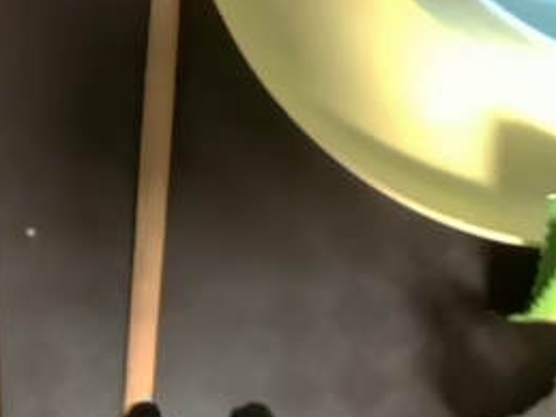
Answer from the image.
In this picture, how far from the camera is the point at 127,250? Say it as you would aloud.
seventeen centimetres
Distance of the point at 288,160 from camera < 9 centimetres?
nope
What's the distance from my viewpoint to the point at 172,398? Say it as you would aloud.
seventeen centimetres
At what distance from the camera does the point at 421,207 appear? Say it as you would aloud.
sixteen centimetres
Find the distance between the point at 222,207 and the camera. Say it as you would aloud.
eighteen centimetres
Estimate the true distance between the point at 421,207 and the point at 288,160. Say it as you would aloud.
four centimetres
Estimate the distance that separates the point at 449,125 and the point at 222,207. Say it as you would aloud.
six centimetres
